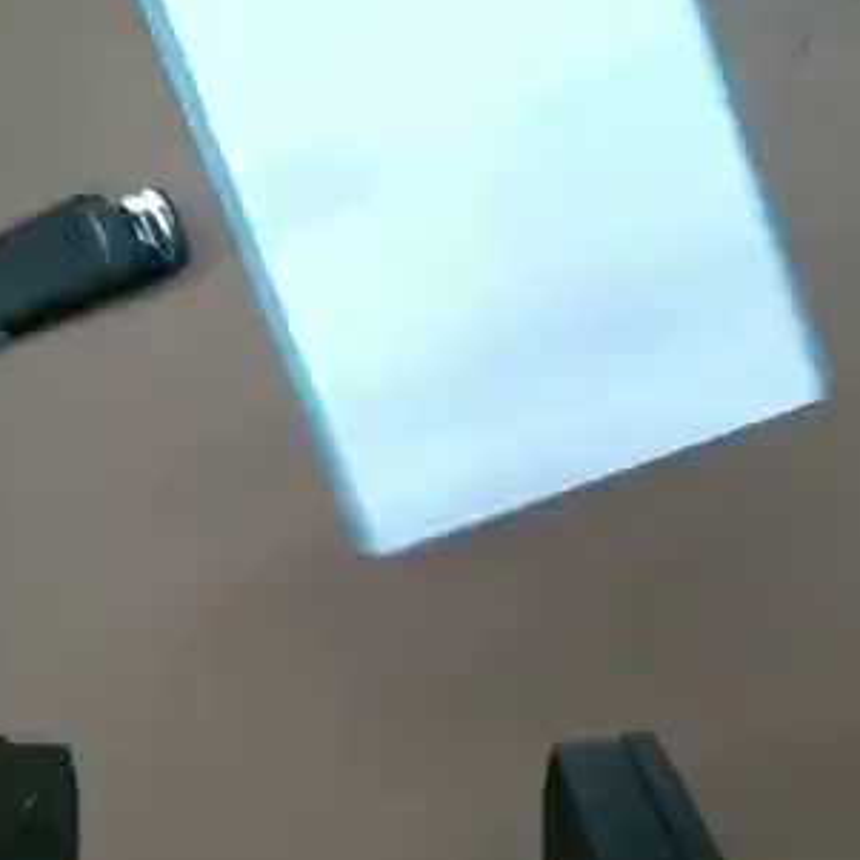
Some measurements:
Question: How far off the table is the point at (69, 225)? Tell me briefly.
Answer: It's 8.1 cm up.

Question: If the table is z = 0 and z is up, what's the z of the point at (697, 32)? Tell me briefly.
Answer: Its height is 0.0 cm.

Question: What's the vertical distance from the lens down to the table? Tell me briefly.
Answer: It's 49.6 cm up.

